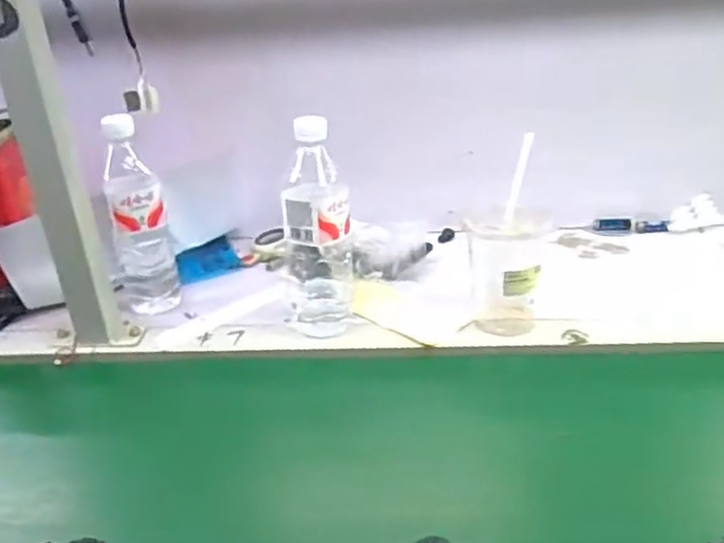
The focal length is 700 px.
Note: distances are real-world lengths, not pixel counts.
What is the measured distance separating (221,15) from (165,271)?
1.085 ft

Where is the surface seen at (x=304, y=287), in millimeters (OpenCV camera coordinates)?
(-62, 18, 756)

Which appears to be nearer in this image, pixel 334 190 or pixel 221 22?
pixel 334 190

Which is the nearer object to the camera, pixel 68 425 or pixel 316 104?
pixel 68 425

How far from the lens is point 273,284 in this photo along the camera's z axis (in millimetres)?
871

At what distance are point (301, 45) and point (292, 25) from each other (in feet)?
0.09

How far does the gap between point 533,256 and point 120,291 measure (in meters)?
0.50

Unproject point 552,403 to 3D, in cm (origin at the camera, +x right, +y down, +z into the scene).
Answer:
(24.6, 17.2, 90.6)

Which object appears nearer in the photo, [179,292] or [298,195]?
[298,195]

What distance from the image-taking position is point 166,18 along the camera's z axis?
842mm

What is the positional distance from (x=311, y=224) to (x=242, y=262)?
0.816ft

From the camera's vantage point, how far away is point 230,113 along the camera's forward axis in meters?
0.92

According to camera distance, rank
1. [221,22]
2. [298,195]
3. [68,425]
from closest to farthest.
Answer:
[298,195] < [68,425] < [221,22]

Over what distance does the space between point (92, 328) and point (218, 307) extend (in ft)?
0.48

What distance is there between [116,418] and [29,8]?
429 millimetres

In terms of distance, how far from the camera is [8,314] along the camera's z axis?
2.651 ft

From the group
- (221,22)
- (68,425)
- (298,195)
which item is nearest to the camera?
(298,195)

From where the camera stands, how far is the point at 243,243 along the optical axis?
0.96m

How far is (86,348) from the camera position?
740 millimetres

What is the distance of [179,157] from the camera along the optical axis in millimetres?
904

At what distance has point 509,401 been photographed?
0.93 meters

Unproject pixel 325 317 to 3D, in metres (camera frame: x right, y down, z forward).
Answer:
(-0.039, 0.050, 0.750)

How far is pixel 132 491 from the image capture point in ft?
2.59
